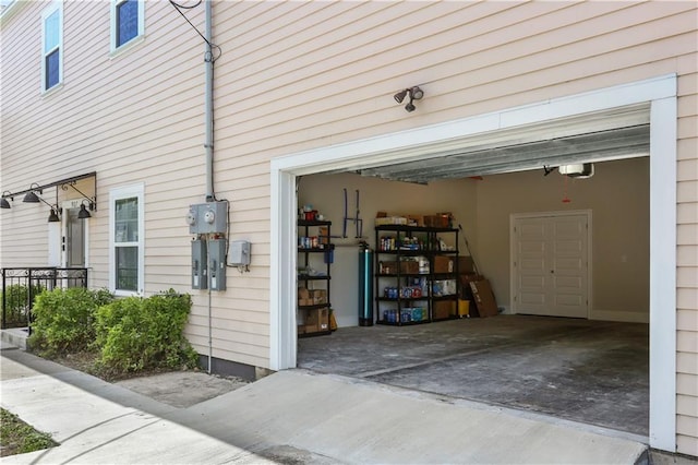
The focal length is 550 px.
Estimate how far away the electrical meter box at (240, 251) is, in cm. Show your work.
Endpoints: (238, 240), (238, 266)
Actual size ≈ 27.6 cm
Size in pixels = 266 - 240 = 26 px
Depth = focal length * actual size / size in pixels = 550 * 27.6 / 26 = 583.8 cm
